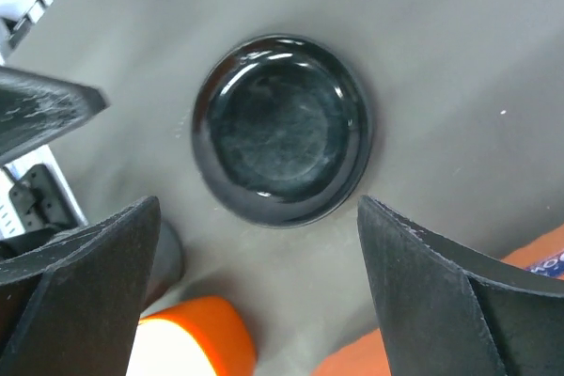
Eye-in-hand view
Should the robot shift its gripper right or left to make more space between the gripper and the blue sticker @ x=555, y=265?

Left.

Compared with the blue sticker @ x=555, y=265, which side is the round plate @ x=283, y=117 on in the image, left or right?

Left.

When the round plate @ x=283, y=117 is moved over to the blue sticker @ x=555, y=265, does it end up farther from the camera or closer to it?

Closer.

